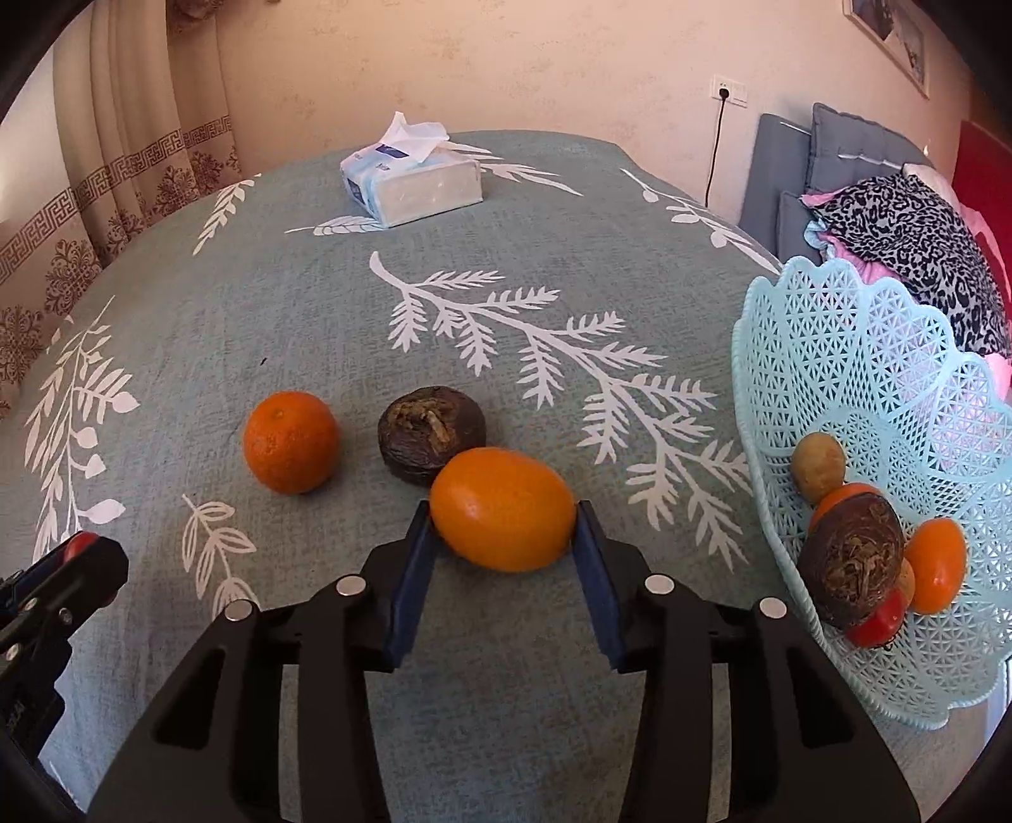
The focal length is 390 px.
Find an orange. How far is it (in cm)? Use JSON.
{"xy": [500, 507], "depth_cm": 10.2}
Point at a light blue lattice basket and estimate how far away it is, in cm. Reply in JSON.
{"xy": [830, 352], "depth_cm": 14.5}
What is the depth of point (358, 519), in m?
0.131
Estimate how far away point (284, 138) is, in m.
0.744
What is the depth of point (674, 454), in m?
0.146
